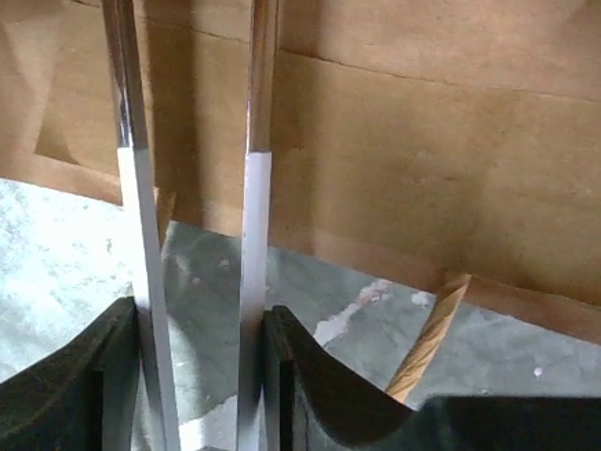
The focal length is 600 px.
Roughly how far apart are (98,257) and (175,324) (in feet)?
0.094

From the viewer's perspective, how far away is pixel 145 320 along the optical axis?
0.446 feet

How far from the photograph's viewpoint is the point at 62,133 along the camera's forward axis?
0.153 m

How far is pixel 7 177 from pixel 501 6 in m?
0.132

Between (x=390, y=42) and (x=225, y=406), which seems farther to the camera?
(x=225, y=406)

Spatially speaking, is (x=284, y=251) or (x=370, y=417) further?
(x=284, y=251)

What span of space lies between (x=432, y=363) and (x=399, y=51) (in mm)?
80

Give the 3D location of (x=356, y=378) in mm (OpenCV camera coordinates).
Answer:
(9, 24, 96)

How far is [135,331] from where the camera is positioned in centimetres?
13.4

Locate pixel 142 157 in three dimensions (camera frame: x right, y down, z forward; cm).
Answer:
(-3.6, -1.5, 13.2)

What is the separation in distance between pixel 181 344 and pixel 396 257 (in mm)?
63

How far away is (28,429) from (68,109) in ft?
0.342

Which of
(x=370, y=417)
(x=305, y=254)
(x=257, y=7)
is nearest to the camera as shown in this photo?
(x=370, y=417)

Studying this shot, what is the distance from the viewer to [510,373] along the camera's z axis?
0.162m

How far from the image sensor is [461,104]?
148 mm

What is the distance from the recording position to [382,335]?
16.2 cm

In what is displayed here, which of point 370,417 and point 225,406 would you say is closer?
point 370,417

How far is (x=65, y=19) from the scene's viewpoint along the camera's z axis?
146 mm

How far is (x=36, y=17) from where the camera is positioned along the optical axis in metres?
0.147

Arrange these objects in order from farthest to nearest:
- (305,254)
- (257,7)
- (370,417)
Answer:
(305,254), (257,7), (370,417)

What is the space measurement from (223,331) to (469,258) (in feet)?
0.219

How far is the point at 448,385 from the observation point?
16.3cm

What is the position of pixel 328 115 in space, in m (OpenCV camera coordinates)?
(0.006, -0.027, 0.148)
